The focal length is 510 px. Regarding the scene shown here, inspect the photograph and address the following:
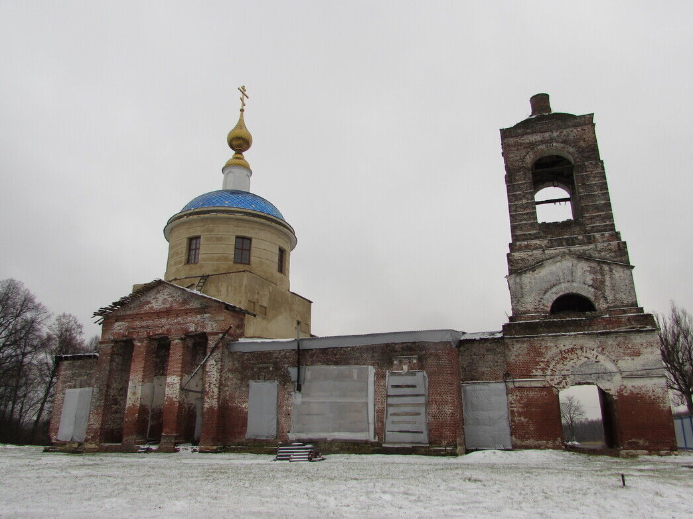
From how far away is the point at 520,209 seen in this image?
1757 centimetres

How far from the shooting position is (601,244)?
1636 cm

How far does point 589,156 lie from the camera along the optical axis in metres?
17.4

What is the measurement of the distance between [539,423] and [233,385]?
9.79 m

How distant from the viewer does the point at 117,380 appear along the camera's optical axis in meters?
19.2

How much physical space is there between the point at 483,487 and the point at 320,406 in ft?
27.4

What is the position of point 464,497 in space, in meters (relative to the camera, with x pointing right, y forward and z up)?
(1.71, 7.37, -3.46)

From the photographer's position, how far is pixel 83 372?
68.6 ft

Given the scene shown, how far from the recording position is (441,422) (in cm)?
1464

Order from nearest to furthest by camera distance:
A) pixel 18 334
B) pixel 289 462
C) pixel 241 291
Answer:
1. pixel 289 462
2. pixel 241 291
3. pixel 18 334

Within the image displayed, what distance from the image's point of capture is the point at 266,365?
55.9 feet

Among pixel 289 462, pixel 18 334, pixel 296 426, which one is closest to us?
pixel 289 462

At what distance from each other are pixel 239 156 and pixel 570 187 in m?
15.1

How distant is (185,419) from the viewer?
1766cm

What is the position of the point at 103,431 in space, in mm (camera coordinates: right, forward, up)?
(-8813, 18368, -6228)

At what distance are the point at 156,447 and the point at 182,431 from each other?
99 cm

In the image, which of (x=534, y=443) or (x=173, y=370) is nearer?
(x=534, y=443)

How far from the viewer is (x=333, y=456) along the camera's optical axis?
14.7m

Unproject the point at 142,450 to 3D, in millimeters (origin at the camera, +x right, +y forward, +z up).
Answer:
(-6852, 17023, -6417)

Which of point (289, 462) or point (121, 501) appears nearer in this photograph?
point (121, 501)

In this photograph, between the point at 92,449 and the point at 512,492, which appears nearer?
the point at 512,492

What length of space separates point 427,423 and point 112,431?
11.8 metres

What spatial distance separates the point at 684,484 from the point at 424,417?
730 cm
